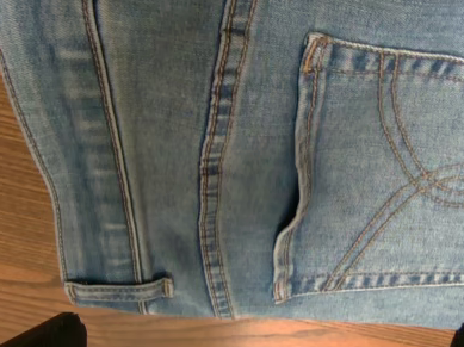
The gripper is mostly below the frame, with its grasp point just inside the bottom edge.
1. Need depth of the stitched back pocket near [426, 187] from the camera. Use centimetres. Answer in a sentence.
Relative to the camera, the stitched back pocket near [426, 187] sits at a depth of 21 centimetres.
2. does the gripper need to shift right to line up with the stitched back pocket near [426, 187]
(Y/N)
Y
